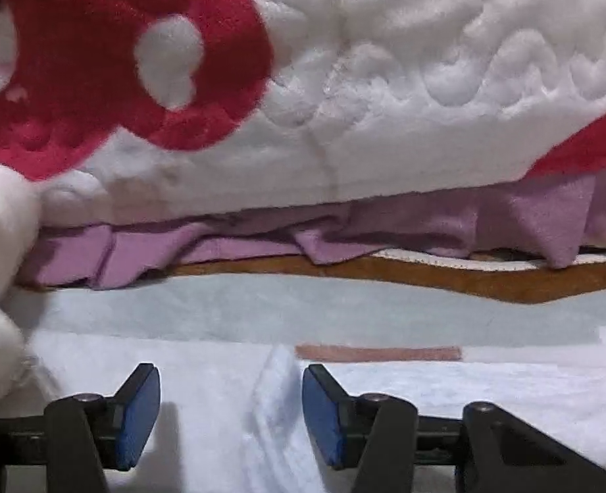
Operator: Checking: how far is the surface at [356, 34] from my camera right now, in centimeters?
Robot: Depth: 16.5 centimeters.
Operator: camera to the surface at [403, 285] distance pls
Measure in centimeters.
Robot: The camera is 21.6 centimeters from the surface at [403, 285].
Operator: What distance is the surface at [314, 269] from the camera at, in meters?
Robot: It's 0.224 meters away.
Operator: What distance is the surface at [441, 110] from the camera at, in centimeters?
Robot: It's about 18.2 centimeters away.
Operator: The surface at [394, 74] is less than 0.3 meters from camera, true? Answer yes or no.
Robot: Yes.
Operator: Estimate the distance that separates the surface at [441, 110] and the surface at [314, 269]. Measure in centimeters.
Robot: Roughly 9.0 centimeters.
